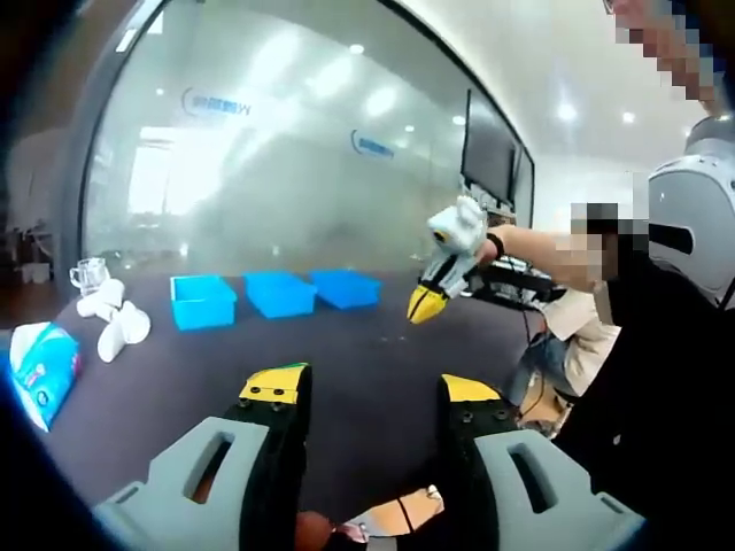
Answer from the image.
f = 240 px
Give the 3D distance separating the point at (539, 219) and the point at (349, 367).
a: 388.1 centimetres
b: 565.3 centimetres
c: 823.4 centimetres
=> a
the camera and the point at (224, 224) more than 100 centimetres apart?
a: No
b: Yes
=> a
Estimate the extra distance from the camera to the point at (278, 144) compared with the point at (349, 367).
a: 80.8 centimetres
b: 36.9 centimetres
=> b
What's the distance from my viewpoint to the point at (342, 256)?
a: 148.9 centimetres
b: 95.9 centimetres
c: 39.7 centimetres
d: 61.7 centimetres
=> b
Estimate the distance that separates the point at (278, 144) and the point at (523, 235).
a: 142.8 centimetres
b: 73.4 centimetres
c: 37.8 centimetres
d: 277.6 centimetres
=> b
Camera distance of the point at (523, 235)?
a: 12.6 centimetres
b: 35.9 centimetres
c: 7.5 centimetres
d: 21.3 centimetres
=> b
